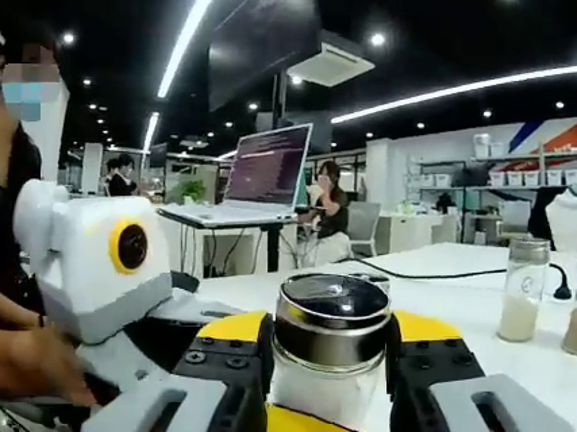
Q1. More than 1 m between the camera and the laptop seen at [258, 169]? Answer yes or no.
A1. No

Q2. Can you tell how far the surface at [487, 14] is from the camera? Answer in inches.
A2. Approx. 74 in

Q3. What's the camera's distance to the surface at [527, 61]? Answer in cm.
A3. Approx. 242 cm

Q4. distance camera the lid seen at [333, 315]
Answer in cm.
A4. Approx. 10 cm

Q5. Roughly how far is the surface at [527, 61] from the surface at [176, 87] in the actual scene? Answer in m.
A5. Approx. 5.71 m

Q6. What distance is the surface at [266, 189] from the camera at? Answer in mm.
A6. Approx. 788 mm

